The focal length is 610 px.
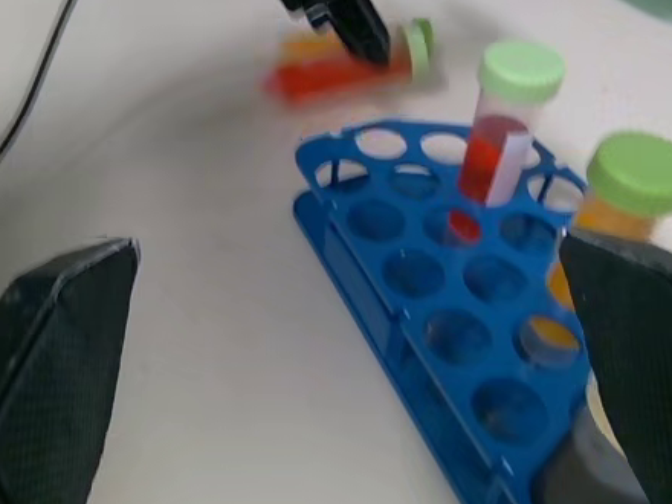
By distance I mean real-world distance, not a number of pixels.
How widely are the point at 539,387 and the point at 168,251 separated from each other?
196 mm

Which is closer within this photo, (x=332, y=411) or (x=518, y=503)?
(x=518, y=503)

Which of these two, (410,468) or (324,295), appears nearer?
(410,468)

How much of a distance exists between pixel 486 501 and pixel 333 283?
125mm

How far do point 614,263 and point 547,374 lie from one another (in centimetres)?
16.6

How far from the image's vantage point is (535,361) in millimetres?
248

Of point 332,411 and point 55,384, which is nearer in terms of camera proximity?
point 55,384

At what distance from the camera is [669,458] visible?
7.6 centimetres

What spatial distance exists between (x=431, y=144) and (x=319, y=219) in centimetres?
8.0

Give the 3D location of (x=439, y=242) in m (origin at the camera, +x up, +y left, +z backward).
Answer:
(0.005, -0.047, -0.286)

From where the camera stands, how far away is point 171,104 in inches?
16.04

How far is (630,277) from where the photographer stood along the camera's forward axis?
83 millimetres

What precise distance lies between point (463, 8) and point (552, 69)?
30.2cm

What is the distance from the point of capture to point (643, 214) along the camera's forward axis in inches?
8.35

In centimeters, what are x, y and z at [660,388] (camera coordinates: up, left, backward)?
(-1.7, -4.0, -7.7)

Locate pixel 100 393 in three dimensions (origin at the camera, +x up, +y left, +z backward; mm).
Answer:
(-19, 32, -79)

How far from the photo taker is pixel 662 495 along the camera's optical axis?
7.8 centimetres

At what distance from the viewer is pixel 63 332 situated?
0.07m

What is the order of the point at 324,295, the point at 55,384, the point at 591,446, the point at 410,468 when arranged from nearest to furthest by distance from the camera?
1. the point at 55,384
2. the point at 591,446
3. the point at 410,468
4. the point at 324,295

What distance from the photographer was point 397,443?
0.26m

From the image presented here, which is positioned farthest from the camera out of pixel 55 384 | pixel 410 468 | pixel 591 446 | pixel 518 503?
pixel 410 468

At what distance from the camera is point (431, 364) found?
0.788 feet

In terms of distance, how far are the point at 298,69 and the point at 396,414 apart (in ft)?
0.78
